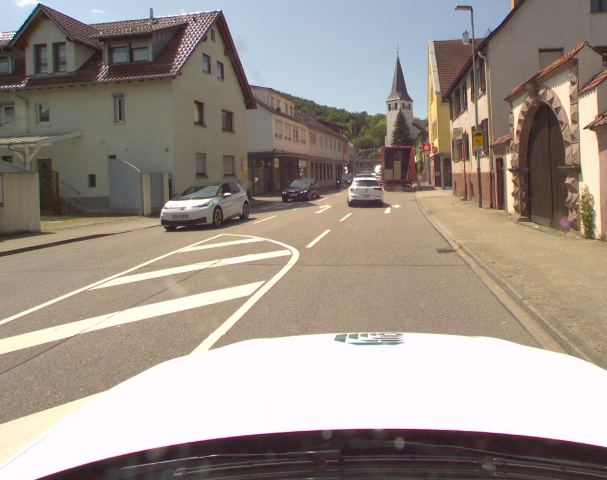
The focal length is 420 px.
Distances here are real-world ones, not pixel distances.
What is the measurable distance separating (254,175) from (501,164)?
2410cm

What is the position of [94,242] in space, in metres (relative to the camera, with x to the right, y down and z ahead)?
(-5.67, -0.05, 12.74)

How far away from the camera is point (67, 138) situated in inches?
895

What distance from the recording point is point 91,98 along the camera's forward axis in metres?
23.0

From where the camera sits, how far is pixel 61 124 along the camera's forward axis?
935 inches

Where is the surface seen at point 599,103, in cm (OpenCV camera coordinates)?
(588, -263, 736)

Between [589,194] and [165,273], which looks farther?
[589,194]

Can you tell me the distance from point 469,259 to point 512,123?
7.97 metres

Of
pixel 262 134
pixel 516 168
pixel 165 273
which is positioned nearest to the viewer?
pixel 165 273

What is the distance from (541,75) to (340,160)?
5178 centimetres

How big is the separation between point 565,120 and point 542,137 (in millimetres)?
2426

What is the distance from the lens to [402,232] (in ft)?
36.6

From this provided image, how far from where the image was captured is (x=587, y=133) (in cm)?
783

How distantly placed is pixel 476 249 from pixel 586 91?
413cm

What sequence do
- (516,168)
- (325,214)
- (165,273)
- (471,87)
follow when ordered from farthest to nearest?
(471,87) > (325,214) > (516,168) > (165,273)

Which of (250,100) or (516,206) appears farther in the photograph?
(250,100)

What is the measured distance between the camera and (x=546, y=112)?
10613 millimetres

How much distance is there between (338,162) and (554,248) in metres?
50.3

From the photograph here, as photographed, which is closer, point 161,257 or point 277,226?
point 161,257

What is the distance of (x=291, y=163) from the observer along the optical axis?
148ft

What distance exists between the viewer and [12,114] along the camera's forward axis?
80.1ft

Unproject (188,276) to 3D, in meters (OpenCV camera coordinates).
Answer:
(-1.74, 0.51, 7.04)

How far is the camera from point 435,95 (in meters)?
33.9
